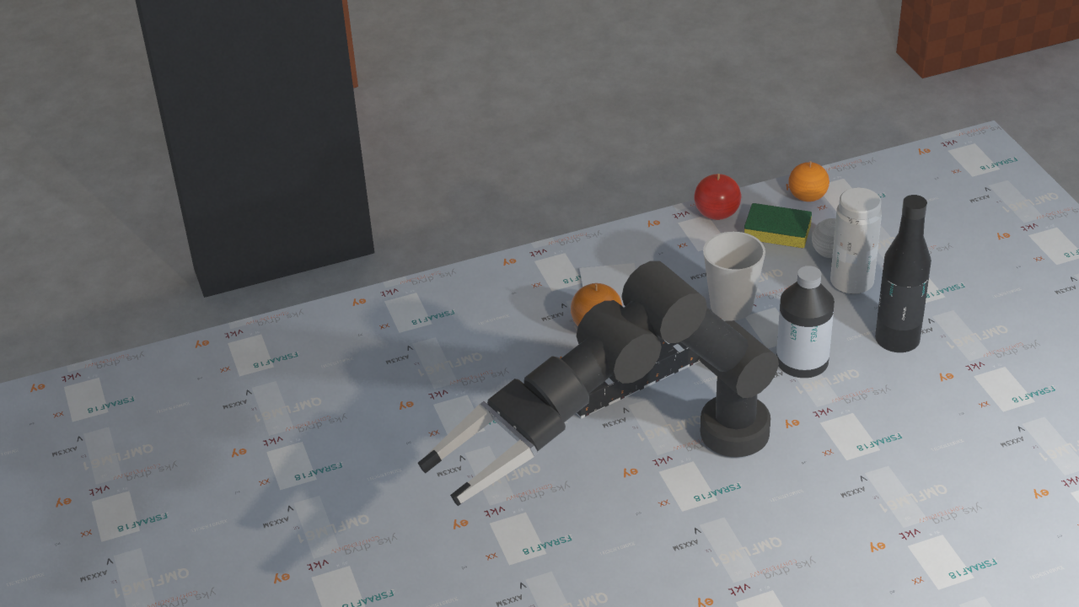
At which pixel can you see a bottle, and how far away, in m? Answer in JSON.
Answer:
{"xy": [904, 282], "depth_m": 2.258}

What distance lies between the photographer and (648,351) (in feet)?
6.50

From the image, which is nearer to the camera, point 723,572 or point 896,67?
point 723,572

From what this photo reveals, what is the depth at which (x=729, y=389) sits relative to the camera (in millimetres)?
2151

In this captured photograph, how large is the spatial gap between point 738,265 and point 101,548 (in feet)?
3.03

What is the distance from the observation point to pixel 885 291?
2289 mm

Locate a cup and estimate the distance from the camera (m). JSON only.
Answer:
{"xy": [732, 273], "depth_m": 2.330}

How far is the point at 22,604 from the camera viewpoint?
206.8 cm

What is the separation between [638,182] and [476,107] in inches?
19.11

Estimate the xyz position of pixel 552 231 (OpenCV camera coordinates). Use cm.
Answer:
(2.8, -15.6, 378.6)

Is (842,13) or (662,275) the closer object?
(662,275)

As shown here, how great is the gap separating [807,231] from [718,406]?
1.406ft

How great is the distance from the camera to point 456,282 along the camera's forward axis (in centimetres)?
248.4

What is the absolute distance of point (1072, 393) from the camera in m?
2.27

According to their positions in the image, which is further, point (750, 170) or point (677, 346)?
point (750, 170)

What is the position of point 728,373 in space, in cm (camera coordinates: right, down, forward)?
(22.9, 8.5, 211.8)

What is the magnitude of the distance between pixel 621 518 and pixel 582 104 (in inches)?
84.14

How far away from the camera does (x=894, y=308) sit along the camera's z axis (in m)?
2.29

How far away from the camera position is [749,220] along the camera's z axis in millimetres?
2523
